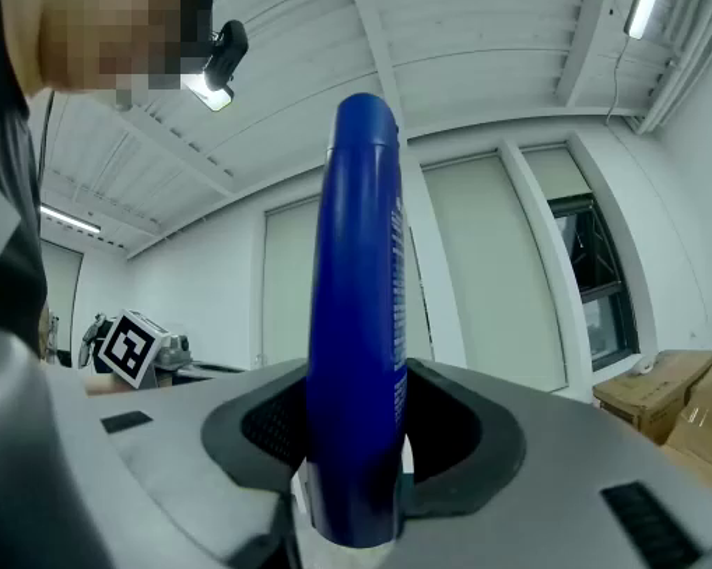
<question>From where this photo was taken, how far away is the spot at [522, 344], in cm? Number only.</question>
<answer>134.6</answer>
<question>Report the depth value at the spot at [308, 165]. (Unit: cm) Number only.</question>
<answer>186.0</answer>
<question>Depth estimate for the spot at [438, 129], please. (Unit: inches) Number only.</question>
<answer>59.0</answer>
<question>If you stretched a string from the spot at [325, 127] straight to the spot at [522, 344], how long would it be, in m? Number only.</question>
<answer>2.488</answer>
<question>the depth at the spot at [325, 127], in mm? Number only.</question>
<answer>1629</answer>
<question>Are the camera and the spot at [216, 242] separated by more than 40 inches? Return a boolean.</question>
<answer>true</answer>
